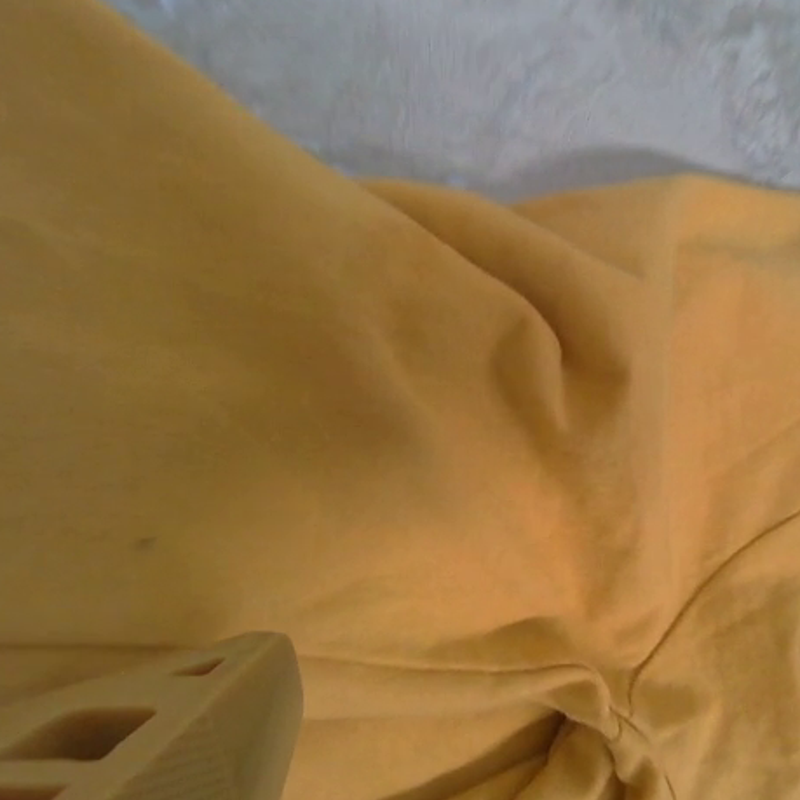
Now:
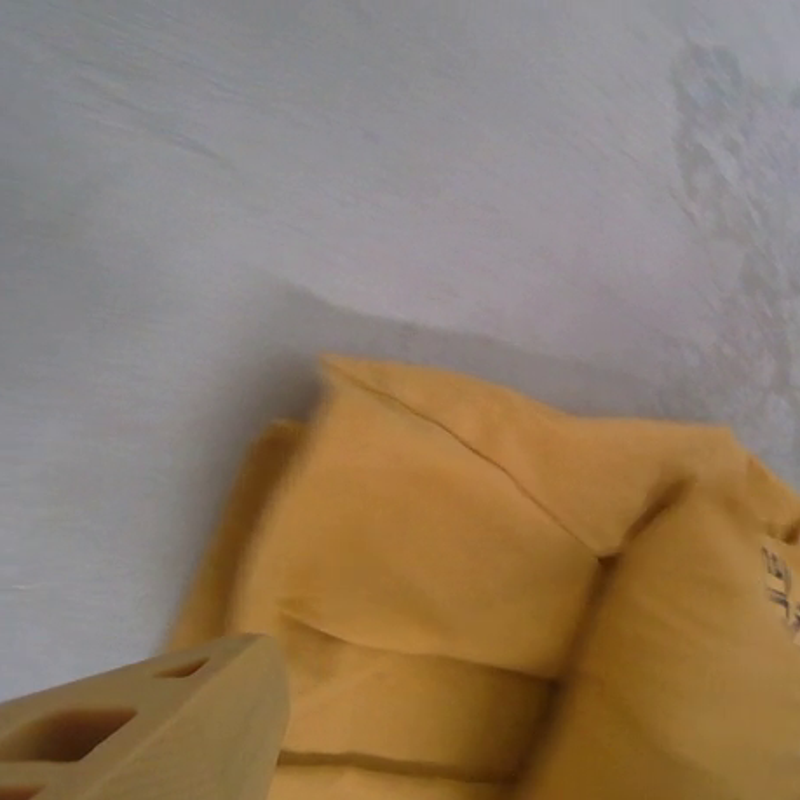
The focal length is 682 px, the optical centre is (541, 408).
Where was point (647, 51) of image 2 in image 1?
out of view
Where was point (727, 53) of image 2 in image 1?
out of view
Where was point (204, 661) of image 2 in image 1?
on the gripper
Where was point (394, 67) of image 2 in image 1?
out of view
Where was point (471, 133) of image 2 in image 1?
out of view
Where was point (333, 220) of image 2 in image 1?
out of view
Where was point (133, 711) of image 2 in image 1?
on the gripper
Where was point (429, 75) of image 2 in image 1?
out of view
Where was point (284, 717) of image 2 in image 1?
on the gripper
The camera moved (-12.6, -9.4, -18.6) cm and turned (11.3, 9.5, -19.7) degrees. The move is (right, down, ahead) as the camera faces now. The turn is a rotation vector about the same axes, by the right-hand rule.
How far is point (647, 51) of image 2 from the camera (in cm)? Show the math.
Same point in image 1: out of view, so can't triangulate
Estimated depth ≈ 25.9 cm
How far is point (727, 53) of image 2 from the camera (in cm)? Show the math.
Same point in image 1: out of view, so can't triangulate
Estimated depth ≈ 29.8 cm
